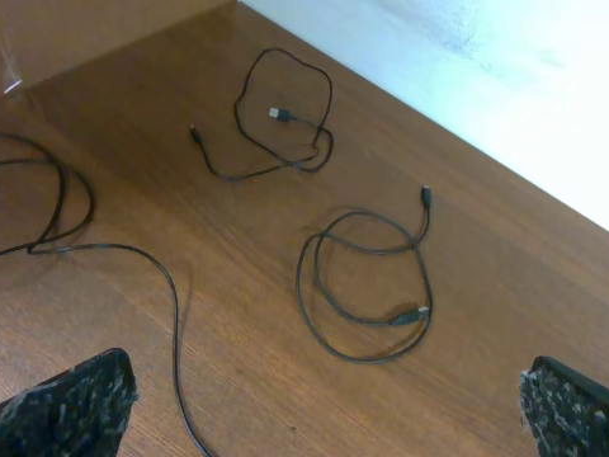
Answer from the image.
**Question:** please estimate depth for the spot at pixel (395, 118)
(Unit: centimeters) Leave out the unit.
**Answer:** 66.1

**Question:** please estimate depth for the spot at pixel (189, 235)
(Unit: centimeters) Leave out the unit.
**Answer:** 46.7

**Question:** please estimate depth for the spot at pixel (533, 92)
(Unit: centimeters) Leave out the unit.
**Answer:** 56.5

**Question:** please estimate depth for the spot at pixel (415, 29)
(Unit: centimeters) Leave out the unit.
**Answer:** 61.3

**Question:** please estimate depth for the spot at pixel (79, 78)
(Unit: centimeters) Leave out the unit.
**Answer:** 56.9

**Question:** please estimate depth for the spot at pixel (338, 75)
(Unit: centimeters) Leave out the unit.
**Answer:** 69.4

